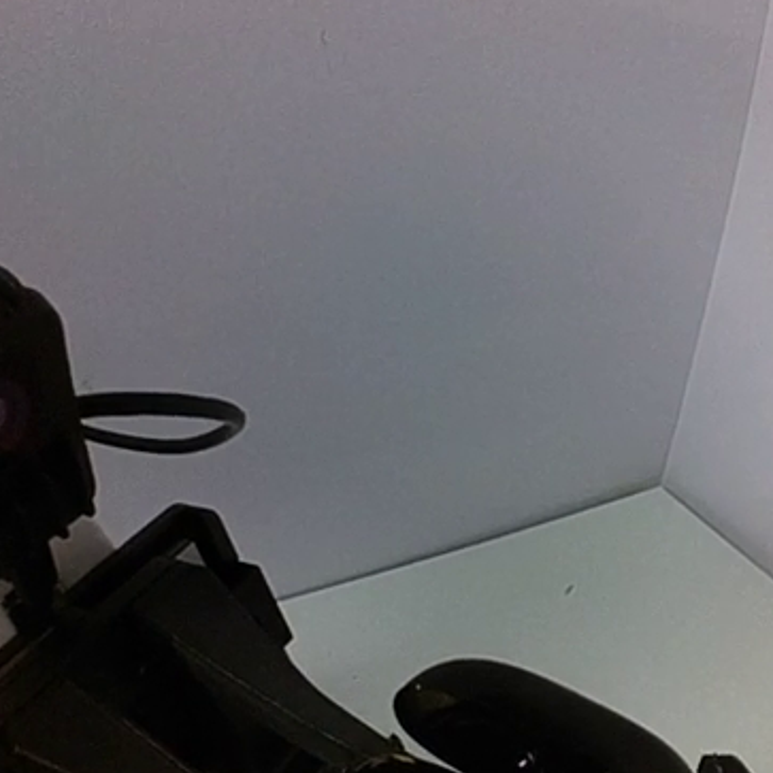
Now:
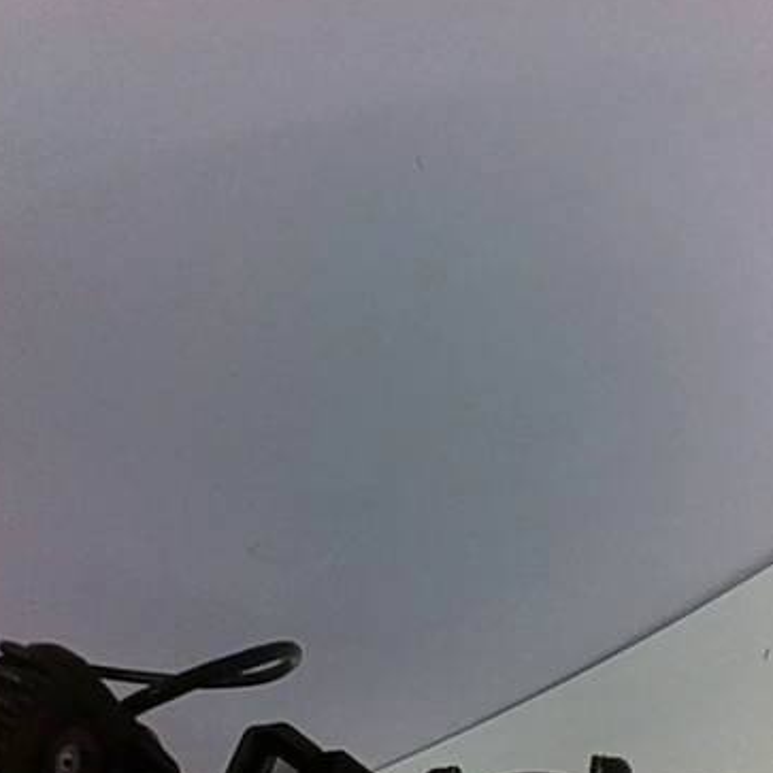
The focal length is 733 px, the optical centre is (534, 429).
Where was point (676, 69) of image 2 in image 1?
[603, 9]
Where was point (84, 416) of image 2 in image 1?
out of view
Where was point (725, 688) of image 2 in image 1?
[520, 609]
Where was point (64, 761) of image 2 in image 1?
on the gripper
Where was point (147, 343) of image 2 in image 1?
[33, 159]
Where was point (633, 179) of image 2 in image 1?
[533, 102]
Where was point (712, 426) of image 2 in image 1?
[558, 356]
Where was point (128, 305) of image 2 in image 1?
[23, 119]
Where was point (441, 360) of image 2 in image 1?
[306, 232]
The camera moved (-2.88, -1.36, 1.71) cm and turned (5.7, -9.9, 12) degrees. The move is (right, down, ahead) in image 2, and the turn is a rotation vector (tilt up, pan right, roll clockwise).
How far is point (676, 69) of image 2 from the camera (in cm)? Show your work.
Match in image 1: (603, 9)
Lens distortion: too large to triangulate
Depth ~ 50.0 cm
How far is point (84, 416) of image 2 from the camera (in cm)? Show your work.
Match in image 1: out of view, so can't triangulate
Depth ~ 36.5 cm
